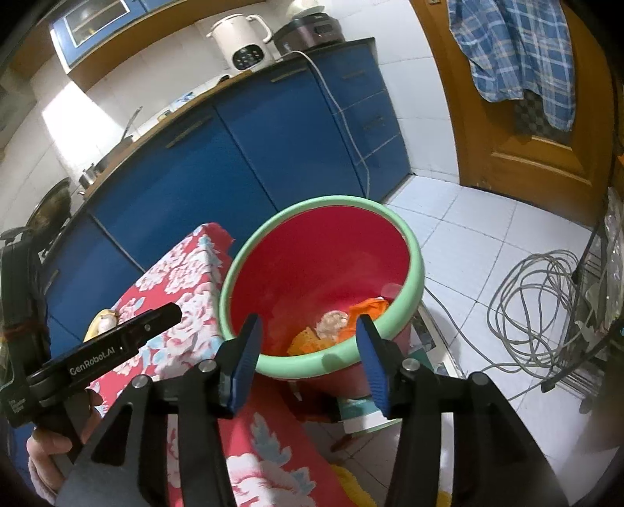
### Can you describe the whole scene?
This is a tilted, wide-angle view of a kitchen with blue cabinets, a white tiled floor and a brown wooden door. In the middle, a red tub with a pale green rim holds a few orange and whitish items, next to a red floral cloth. A black gripper is in the foreground, with a person's hand at the left and a coiled pale cable on the floor at the right.

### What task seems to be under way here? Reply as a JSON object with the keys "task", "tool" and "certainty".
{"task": "putting items into or taking them out of a tub", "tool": "black hand-held gripper", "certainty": "medium"}

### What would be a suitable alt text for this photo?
A hand-held gripper reaches toward a red tub with a green rim in a kitchen with blue cabinets.

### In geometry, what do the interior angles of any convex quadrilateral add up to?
They add up to 360 degrees.

### depth of the red bucket at pixel (413,273)
It's 20.0 cm away.

